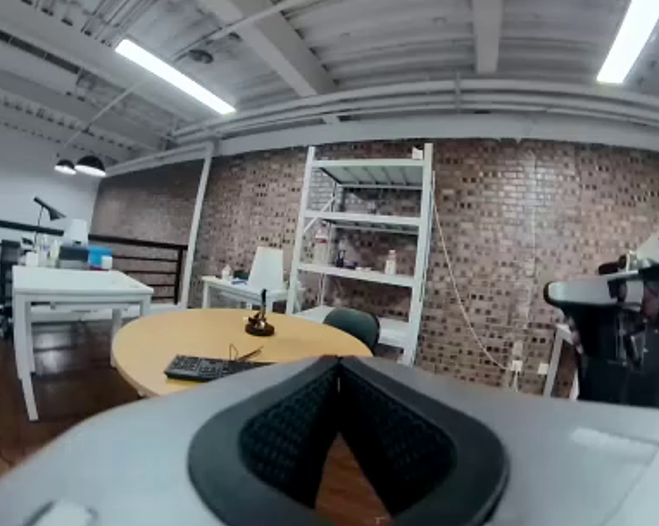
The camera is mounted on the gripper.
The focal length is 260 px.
What is the depth value of the keyboard at (199,369)? Measure in centimeters. 67
What is the depth value of the spot at pixel (525,290)? Measure in centimeters. 185
What is the depth value of the spot at pixel (404,321)? Measure in centimeters. 229
What is the depth value of the spot at pixel (402,237)? Measure in centimeters. 233
What is the depth value of the spot at pixel (211,66)? Measure in centimeters. 223
